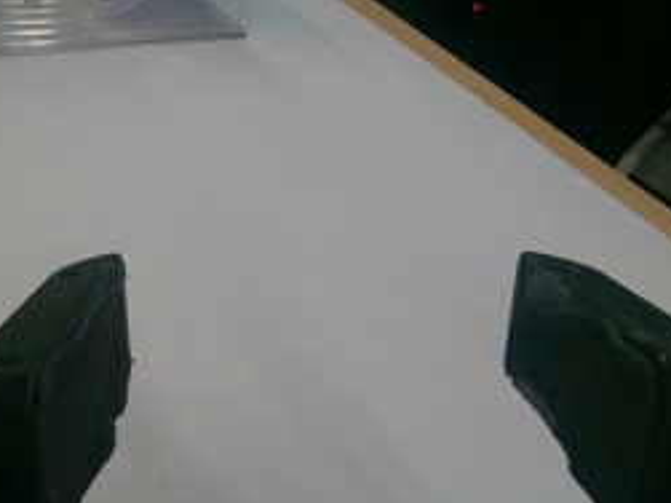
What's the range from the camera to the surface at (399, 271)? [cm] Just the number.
26.5
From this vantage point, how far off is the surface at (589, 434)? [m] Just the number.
0.086
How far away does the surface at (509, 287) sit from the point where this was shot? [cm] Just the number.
28.7
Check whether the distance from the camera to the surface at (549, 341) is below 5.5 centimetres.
No.
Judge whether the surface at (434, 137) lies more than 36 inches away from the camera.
No.
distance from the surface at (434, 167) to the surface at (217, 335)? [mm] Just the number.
189
